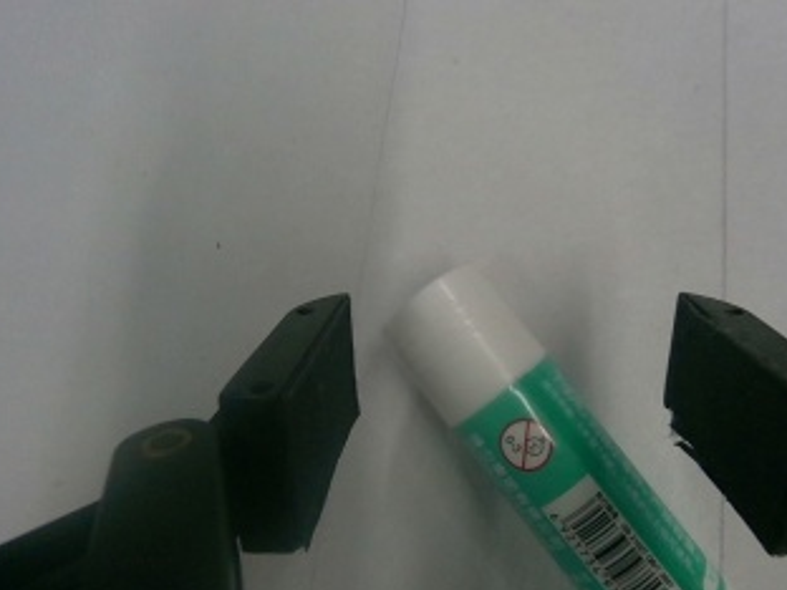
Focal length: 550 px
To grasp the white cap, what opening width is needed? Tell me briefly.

About 2.3 cm.

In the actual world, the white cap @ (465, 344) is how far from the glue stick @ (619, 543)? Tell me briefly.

Around 4.6 cm.

